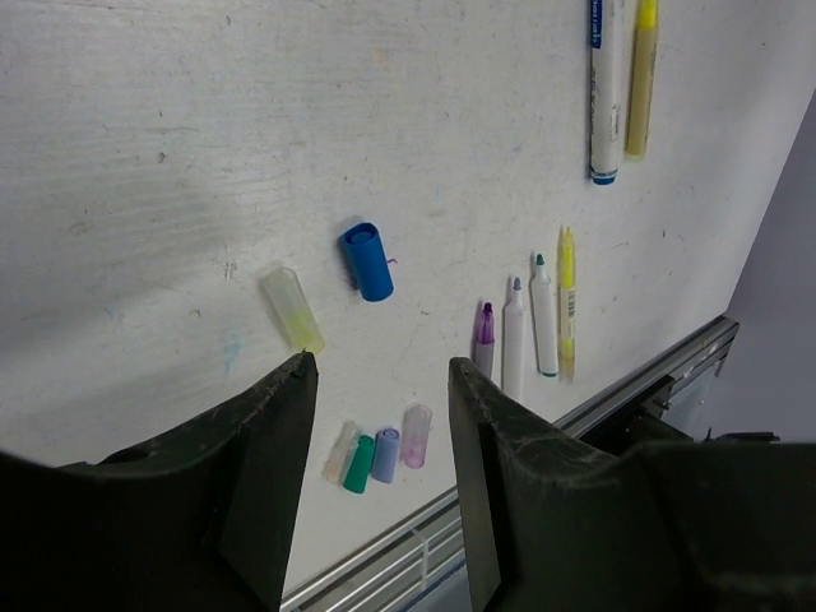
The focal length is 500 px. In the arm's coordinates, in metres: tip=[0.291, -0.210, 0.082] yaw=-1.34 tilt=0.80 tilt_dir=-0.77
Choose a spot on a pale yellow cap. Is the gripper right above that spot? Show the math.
Pale yellow cap: at (295, 310)
Going straight down, the gripper lands at: (276, 295)
Offset right in the image ≈ 0.006 m
Offset up in the image ≈ -0.009 m
Image right, in the arm's axes = (cos(yaw), sin(yaw)) = (cos(-1.34), sin(-1.34)) = (0.229, -0.973)
Image up, in the arm's axes = (-sin(yaw), cos(yaw)) = (0.973, 0.229)
Move = offset right × image right + offset up × image up = 0.006 × (0.229, -0.973) + (-0.009) × (0.973, 0.229) = (-0.007, -0.008) m
Goal = tip + move = (0.291, -0.210) + (-0.007, -0.008) = (0.284, -0.218) m
Length of the move = √((-0.007)² + (-0.008)²) = 0.011 m
Lined up (within 0.02 m)? 0.011 < 0.02, so yes
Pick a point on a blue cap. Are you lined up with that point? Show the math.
Blue cap: at (367, 262)
Going straight down, the gripper lands at: (276, 295)
Offset right in the image ≈ 0.038 m
Offset up in the image ≈ 0.005 m
Image right, in the arm's axes = (cos(yaw), sin(yaw)) = (cos(-1.34), sin(-1.34)) = (0.229, -0.973)
Image up, in the arm's axes = (-sin(yaw), cos(yaw)) = (0.973, 0.229)
Move = offset right × image right + offset up × image up = 0.038 × (0.229, -0.973) + 0.005 × (0.973, 0.229) = (0.014, -0.036) m
Goal = tip + move = (0.291, -0.210) + (0.014, -0.036) = (0.305, -0.246) m
Length of the move = √(0.014² + (-0.036)²) = 0.039 m
Lined up (within 0.02 m)? 0.039 ≥ 0.02, so no
